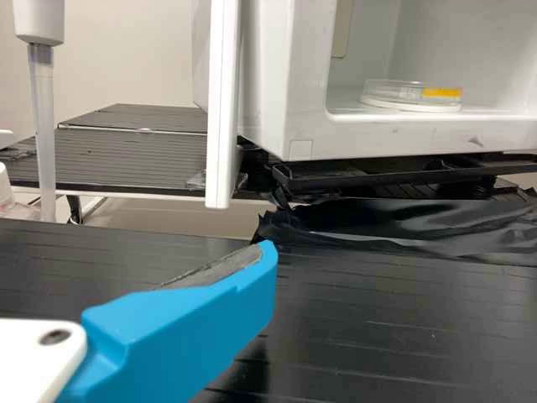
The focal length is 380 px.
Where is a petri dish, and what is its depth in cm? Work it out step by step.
Position in the image: (396, 94)
Endpoints: (363, 93), (461, 99)
Size in the image = √((461 - 363)² + (99 - 93)²) = 98 px
Physical size ≈ 9.0 cm
Distance from the camera = focal length × physical size / size in the image = 380 × 9.0 / 98 = 34.9 cm
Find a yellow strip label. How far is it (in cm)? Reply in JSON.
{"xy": [433, 92], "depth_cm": 35.1}
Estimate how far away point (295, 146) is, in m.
0.294
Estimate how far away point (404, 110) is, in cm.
35.2
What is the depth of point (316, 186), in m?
0.318
